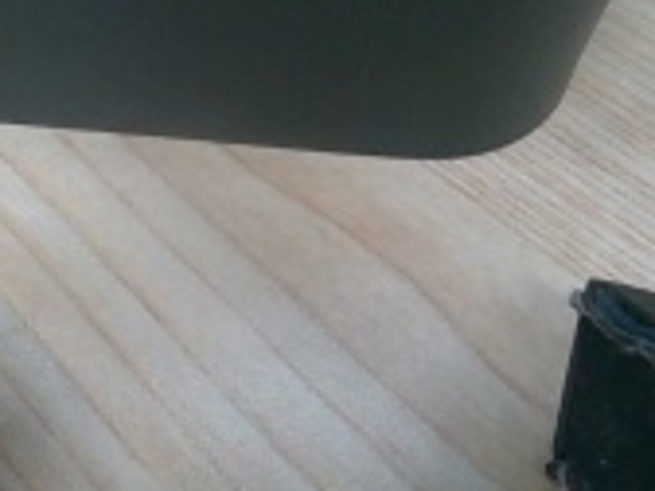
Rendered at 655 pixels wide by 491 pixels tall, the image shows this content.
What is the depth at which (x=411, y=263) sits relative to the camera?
12.1cm

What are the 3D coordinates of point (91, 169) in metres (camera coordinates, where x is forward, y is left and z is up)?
(0.122, 0.035, 0.011)

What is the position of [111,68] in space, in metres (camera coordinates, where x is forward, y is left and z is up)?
(0.114, 0.030, 0.024)

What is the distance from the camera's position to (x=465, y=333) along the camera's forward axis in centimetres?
11.6

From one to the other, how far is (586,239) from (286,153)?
0.144 ft

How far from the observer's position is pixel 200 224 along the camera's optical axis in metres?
0.119

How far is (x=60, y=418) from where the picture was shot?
10.1 centimetres

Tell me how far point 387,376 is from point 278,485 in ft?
0.067

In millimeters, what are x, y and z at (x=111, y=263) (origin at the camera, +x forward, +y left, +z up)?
(114, 30, -2)

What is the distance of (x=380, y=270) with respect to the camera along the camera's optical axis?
0.119 metres

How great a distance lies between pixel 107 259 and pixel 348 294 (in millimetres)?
33

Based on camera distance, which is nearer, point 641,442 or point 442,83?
point 641,442

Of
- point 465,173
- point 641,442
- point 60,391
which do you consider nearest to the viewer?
point 641,442

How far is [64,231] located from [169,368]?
0.026 m

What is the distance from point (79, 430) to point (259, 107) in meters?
0.051

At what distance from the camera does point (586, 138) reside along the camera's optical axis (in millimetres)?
137

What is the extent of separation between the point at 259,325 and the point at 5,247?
0.121ft

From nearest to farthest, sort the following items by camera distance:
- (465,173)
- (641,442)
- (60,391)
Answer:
1. (641,442)
2. (60,391)
3. (465,173)

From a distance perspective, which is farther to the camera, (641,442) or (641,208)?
(641,208)

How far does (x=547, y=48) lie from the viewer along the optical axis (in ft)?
0.392

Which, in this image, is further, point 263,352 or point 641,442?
point 263,352

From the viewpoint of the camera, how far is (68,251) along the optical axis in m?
0.114

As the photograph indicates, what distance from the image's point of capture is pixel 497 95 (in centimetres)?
12.4
